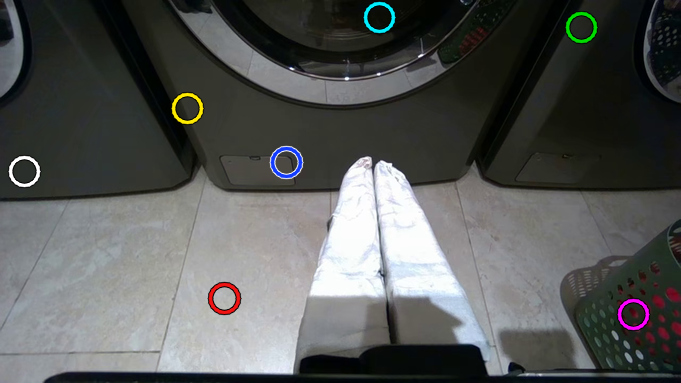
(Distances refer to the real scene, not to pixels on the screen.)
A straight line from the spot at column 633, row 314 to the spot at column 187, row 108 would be 85 centimeters long.
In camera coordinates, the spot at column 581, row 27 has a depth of 57 centimeters.
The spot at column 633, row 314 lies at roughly 55 centimeters from the camera.
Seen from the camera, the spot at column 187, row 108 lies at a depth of 66 centimeters.
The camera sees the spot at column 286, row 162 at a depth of 79 centimeters.
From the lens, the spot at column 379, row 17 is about 54 centimeters away.
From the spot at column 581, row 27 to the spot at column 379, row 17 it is 33 centimeters.
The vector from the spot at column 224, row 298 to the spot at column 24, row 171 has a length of 54 centimeters.
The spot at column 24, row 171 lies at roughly 78 centimeters from the camera.
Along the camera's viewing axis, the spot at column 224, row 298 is 75 centimeters out.
